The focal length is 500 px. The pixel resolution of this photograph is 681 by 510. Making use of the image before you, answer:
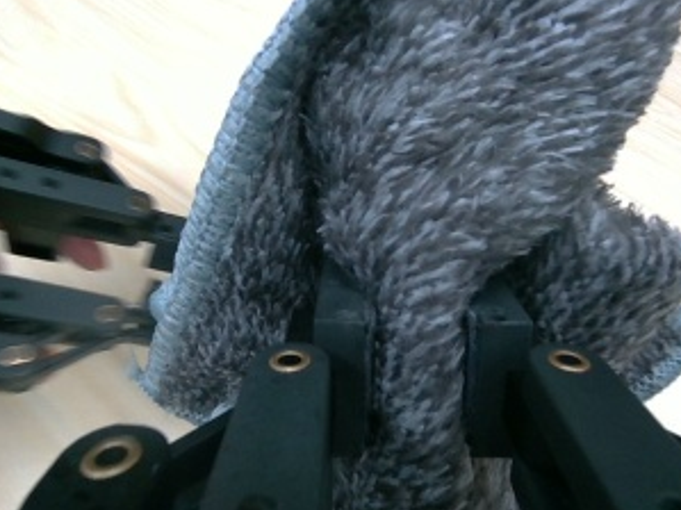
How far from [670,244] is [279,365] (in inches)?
2.73

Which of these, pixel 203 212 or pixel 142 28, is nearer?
pixel 203 212

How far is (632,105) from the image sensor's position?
71 millimetres

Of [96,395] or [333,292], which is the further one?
[96,395]

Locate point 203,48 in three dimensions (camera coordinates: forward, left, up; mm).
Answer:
(310, 85, 129)

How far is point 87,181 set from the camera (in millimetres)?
165

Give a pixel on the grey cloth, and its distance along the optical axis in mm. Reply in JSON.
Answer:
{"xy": [470, 126], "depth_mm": 74}

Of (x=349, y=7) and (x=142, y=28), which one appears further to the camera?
(x=142, y=28)

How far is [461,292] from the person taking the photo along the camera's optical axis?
7.7cm

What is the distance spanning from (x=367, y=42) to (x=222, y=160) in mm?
30

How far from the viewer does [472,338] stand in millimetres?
75

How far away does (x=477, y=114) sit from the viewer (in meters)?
0.07

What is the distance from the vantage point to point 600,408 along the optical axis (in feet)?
0.20

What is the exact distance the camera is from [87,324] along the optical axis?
5.55 inches

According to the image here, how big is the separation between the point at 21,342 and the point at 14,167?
0.183ft

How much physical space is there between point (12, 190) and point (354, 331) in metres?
0.13

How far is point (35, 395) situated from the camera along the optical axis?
22.5cm

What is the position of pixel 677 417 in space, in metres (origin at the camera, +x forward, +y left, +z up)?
(0.201, -0.141, -0.068)
